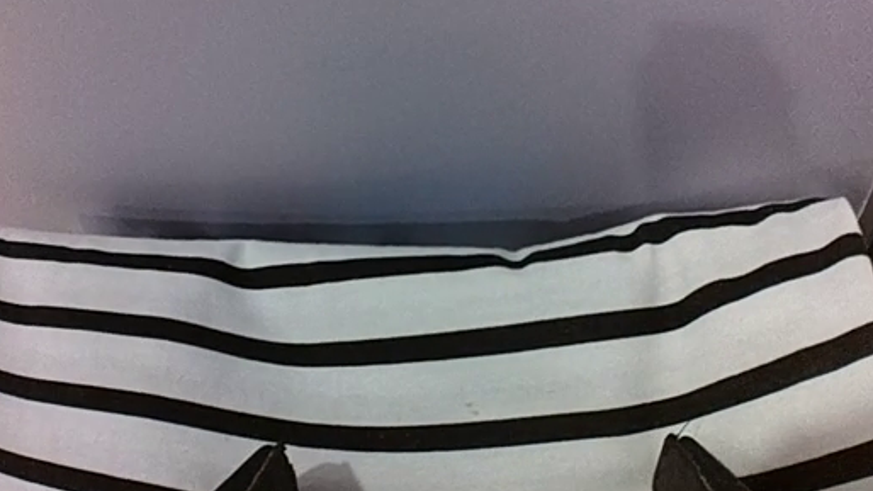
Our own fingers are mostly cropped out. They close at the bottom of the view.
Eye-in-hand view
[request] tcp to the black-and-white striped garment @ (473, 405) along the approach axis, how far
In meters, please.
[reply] 0.017 meters.
